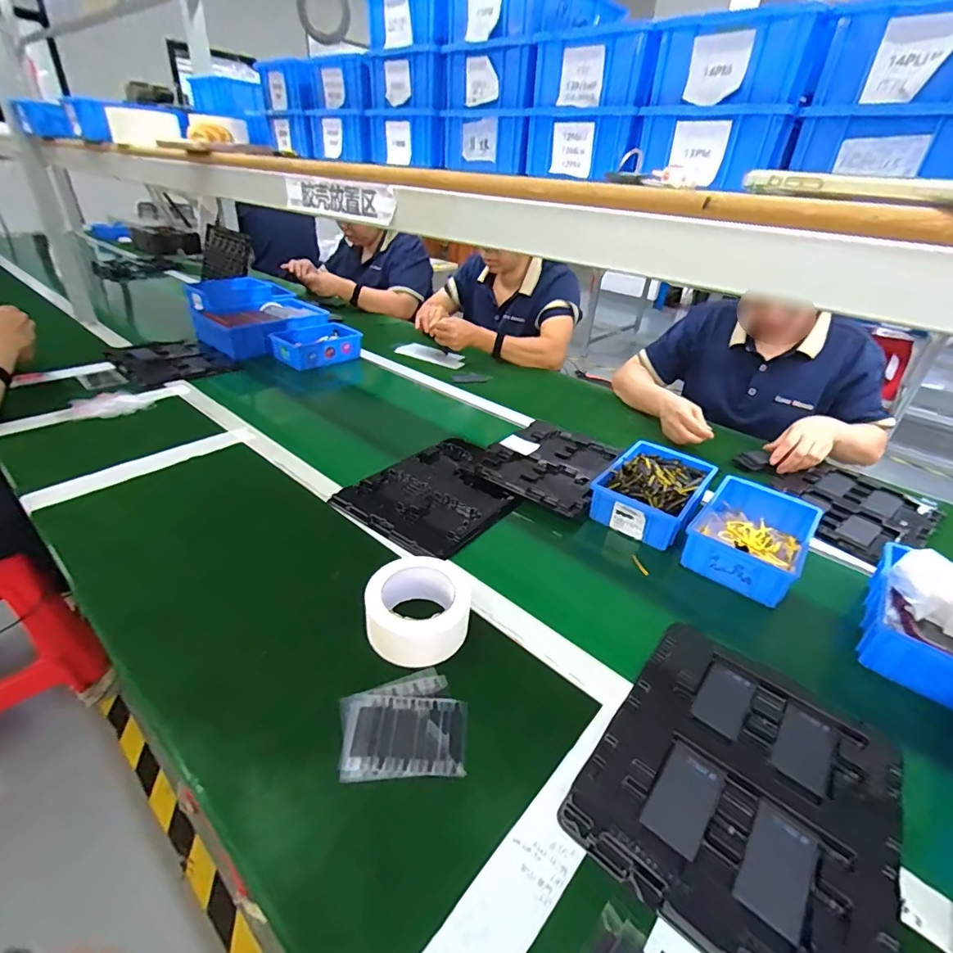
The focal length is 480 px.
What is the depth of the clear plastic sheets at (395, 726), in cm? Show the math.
Edge pixels: (340, 720), (467, 720)
Actual span: about 11.9 cm
Span in pixels = 467 - 340 = 127 px
Depth = focal length * actual span / span in pixels = 480 * 11.9 / 127 = 45.0 cm
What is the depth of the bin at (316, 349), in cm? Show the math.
Edge pixels: (272, 355), (362, 337)
Actual span: about 23.3 cm
Span in pixels = sqrt((362 - 272)^2 + (355 - 337)^2) = 92 px
Depth = focal length * actual span / span in pixels = 480 * 23.3 / 92 = 121.6 cm
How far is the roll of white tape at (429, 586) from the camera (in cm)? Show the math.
Edge pixels: (415, 556), (415, 669)
Actual span: about 12.5 cm
Span in pixels = 669 - 556 = 113 px
Depth = focal length * actual span / span in pixels = 480 * 12.5 / 113 = 53.1 cm
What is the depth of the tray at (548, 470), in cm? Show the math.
Edge pixels: (486, 448), (590, 495)
Actual span: about 20.6 cm
Span in pixels = sqrt((590 - 486)^2 + (495 - 448)^2) = 114 px
Depth = focal length * actual span / span in pixels = 480 * 20.6 / 114 = 86.7 cm
